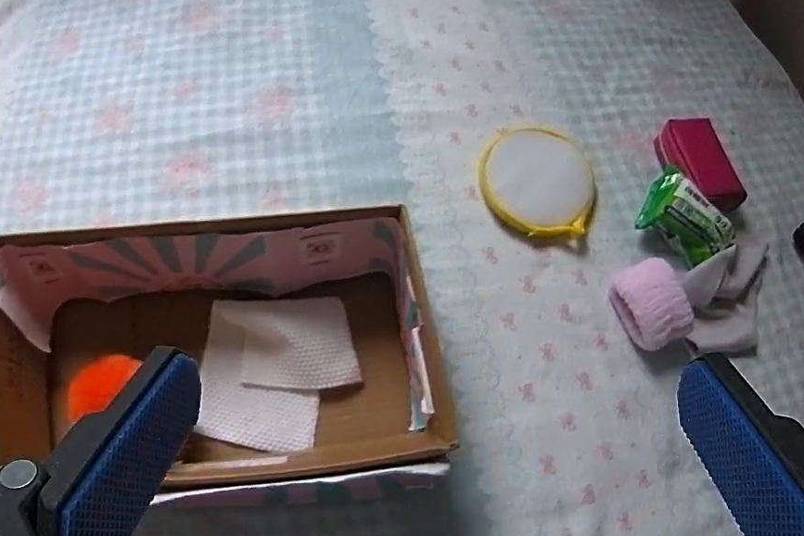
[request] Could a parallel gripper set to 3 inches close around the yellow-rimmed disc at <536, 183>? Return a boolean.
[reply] False
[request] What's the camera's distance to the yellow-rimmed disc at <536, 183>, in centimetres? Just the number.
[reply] 51.7
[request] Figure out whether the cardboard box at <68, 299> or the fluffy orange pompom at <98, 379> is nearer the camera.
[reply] fluffy orange pompom
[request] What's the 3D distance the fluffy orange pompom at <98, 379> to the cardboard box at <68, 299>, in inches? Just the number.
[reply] 4.6
